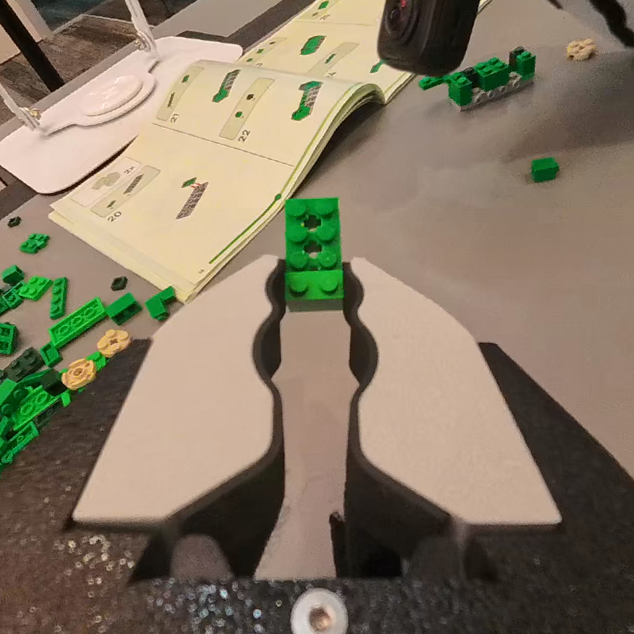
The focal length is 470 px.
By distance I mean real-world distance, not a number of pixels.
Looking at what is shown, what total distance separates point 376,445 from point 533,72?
0.29 meters

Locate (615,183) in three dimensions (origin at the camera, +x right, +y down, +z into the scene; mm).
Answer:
(142, -64, 220)

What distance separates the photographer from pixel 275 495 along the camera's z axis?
0.08 meters

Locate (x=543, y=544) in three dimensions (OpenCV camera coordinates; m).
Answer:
(0.029, 0.029, 0.062)

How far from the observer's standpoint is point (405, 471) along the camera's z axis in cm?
7.1

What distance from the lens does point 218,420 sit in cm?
7.8

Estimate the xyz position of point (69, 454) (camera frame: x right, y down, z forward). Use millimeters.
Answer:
(-38, 21, 72)

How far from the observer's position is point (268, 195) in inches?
11.18

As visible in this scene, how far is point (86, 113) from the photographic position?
0.42 m

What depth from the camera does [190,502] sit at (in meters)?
0.07

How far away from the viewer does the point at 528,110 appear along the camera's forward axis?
0.878 feet

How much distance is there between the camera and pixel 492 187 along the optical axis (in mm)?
241

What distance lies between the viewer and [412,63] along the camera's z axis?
7.78 inches

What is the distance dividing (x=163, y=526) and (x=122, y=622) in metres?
0.01
